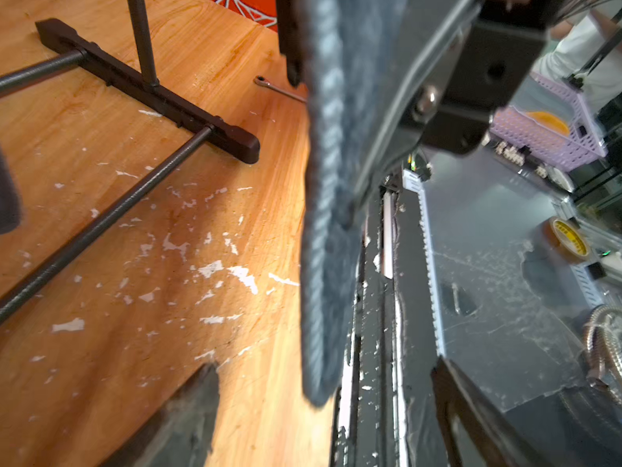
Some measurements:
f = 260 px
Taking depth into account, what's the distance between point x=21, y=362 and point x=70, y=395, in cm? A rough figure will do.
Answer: 4
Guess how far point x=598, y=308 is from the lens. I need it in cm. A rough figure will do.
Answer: 41
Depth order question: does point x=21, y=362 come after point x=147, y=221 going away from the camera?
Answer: no
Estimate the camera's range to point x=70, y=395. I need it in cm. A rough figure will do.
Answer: 20
